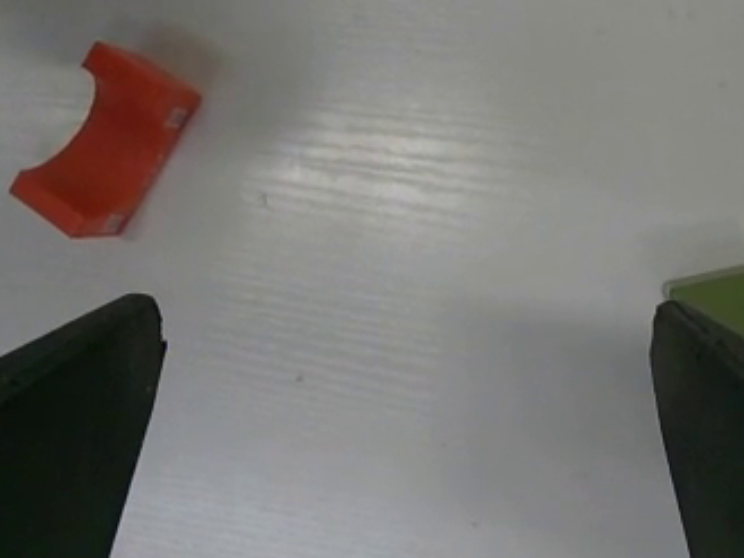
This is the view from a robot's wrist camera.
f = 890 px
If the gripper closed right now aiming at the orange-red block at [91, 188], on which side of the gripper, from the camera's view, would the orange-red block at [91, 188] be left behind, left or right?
left
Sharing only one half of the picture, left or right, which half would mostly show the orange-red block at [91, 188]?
left
